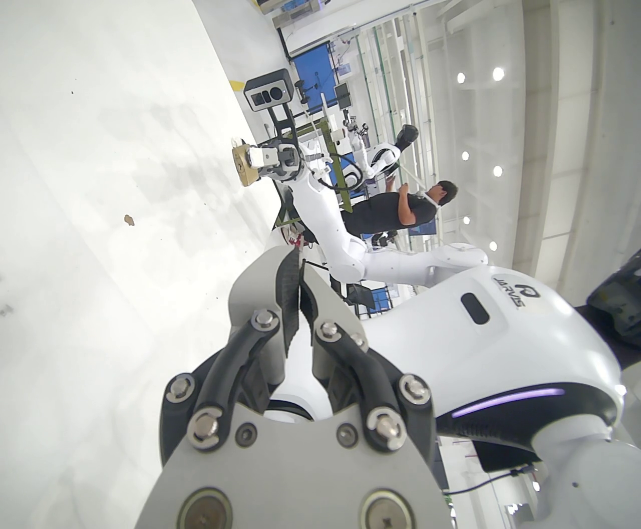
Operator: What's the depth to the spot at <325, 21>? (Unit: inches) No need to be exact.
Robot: 160 inches
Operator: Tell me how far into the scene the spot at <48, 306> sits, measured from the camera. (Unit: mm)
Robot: 187 millimetres
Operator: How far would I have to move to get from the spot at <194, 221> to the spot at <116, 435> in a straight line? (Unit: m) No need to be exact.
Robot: 0.30 metres
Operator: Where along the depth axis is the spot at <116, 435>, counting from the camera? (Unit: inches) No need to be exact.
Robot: 8 inches
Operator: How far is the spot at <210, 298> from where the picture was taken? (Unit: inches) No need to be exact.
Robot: 15 inches
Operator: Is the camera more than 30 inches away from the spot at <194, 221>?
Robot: no
